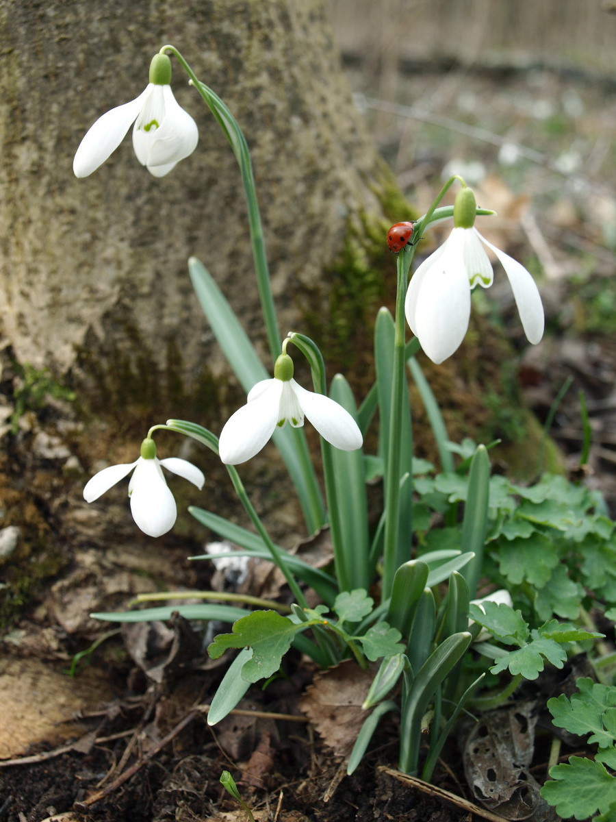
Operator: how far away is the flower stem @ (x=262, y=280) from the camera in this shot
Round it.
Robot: 0.21 m or so.
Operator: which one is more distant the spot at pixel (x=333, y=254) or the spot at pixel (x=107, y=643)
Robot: The spot at pixel (x=333, y=254) is further away.
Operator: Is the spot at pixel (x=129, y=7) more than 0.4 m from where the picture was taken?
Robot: No
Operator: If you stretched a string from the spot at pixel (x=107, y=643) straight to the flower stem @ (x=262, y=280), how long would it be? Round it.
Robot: Around 0.11 m.
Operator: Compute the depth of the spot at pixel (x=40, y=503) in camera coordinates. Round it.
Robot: About 0.24 m.
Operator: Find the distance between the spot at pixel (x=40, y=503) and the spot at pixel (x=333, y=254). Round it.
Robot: 0.12 m
